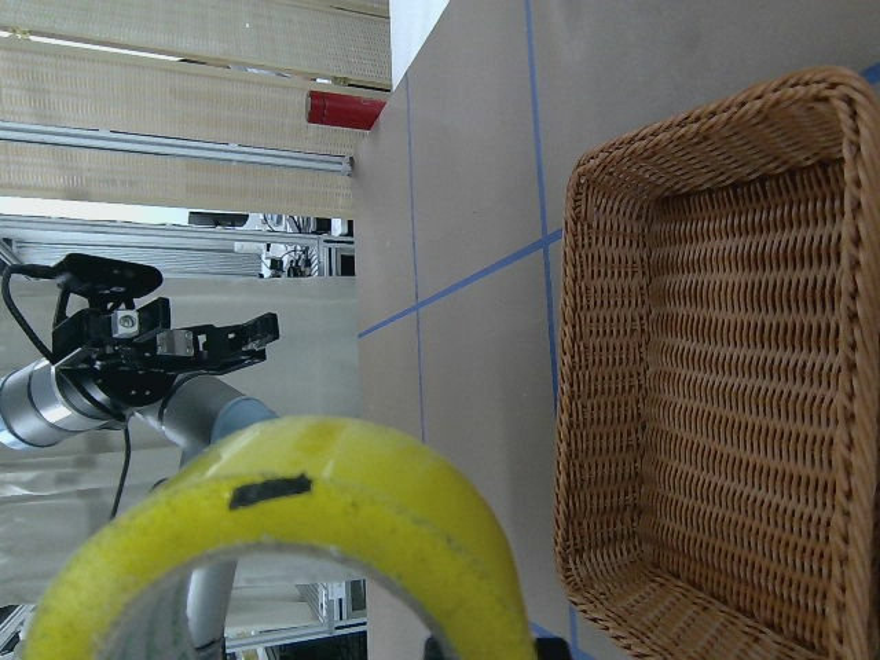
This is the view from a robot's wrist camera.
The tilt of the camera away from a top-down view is 69°.
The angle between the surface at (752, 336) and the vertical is 87°.
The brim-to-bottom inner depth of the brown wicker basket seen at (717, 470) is 6.0cm.
